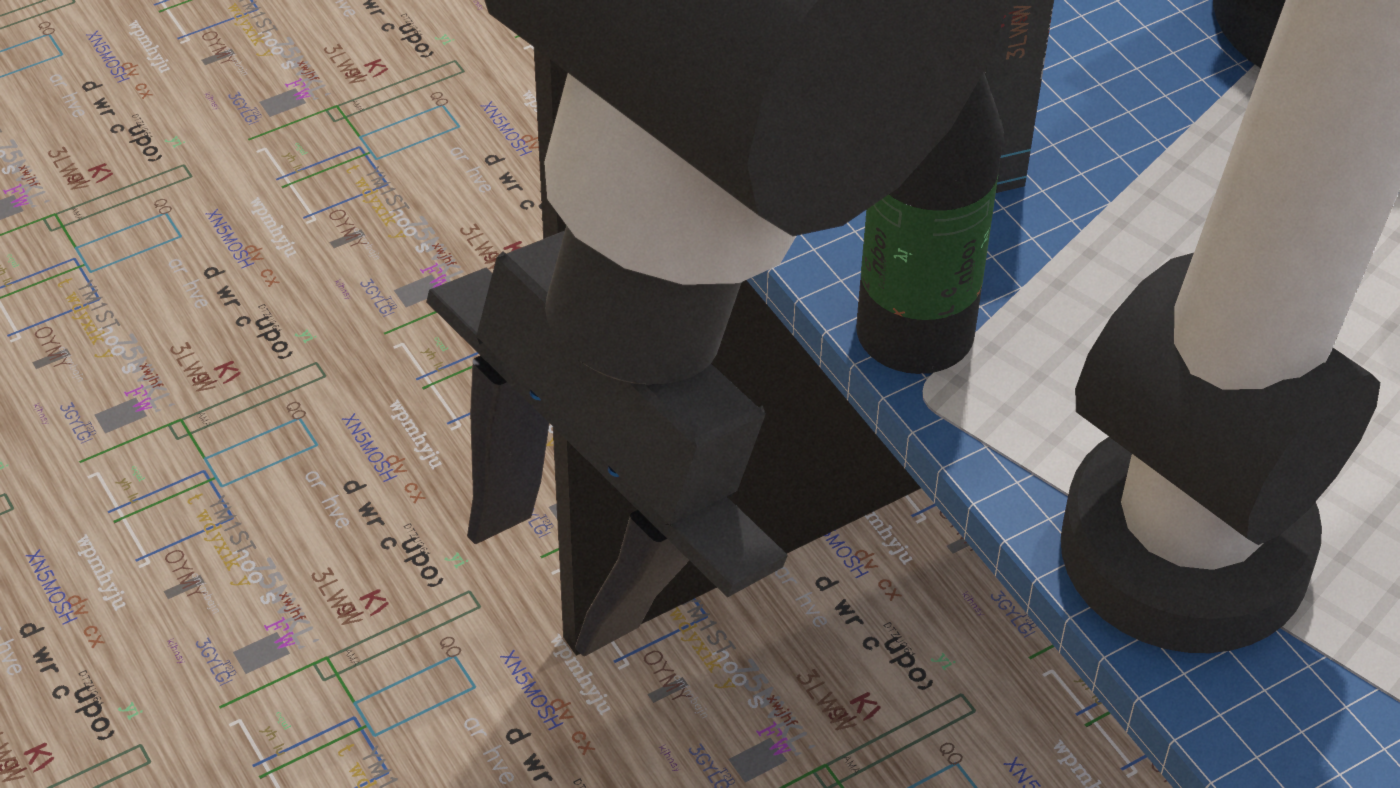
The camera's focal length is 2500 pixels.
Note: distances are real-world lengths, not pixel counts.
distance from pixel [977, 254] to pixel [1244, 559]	19.2 centimeters
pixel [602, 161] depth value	61.0 centimeters
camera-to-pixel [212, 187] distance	218.5 centimeters
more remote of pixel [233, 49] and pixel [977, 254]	pixel [233, 49]
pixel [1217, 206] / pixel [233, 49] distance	145.5 centimeters
